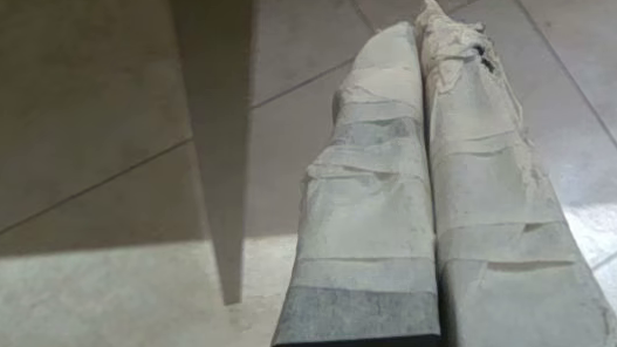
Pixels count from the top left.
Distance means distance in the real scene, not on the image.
Work out how far the spot at pixel 179,154 is from the spot at pixel 145,46.

About 13.6 centimeters

Guess how far the spot at pixel 94,80 is from the lens.

About 84.5 centimeters

The spot at pixel 60,287 closer than 30 centimeters to the lens?

No

How far from the camera would you say the spot at pixel 145,46 is?

About 86.1 centimeters

What depth would a depth sensor at the camera report for the spot at pixel 79,45?

About 85.4 centimeters

Range to the spot at pixel 68,21?

About 86.1 centimeters

In this picture, how far from the camera is the spot at pixel 125,133?

About 83.2 centimeters

